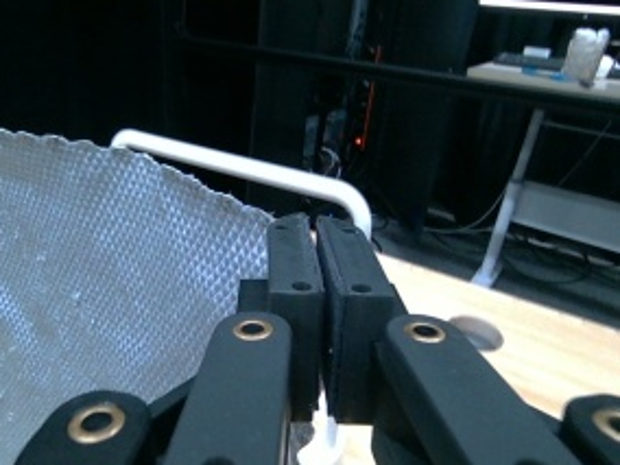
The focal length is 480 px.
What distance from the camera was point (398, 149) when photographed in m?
1.87

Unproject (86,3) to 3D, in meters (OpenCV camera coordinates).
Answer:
(-0.603, -0.619, 1.236)

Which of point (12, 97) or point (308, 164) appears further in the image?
point (308, 164)

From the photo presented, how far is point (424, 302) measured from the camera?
1.566 ft

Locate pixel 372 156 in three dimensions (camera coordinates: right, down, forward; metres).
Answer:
(0.268, -0.334, 2.113)

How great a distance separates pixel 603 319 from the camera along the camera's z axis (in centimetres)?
158.6

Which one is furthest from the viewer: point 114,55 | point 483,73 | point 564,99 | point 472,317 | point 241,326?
point 114,55

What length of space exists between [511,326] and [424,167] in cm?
122.9

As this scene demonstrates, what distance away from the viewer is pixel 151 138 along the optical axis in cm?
25.7

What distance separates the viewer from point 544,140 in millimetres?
1738

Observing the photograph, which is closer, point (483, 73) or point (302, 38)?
point (483, 73)

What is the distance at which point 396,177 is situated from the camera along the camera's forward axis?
6.183 feet

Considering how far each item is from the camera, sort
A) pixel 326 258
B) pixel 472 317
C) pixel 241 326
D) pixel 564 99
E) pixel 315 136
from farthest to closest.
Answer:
1. pixel 315 136
2. pixel 564 99
3. pixel 472 317
4. pixel 326 258
5. pixel 241 326

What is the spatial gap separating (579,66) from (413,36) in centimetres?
78.8

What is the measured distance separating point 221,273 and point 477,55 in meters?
1.99

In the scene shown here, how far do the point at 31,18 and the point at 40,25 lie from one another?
2.4 cm

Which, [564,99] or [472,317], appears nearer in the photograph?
[472,317]

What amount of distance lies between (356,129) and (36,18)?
4.314ft

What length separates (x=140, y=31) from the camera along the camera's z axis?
139.5cm

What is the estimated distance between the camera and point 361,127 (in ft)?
6.91

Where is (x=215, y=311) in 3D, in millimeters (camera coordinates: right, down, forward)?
(-29, 24, 141)

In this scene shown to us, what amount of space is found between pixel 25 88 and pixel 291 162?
0.86 metres

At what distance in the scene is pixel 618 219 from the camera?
4.777 feet
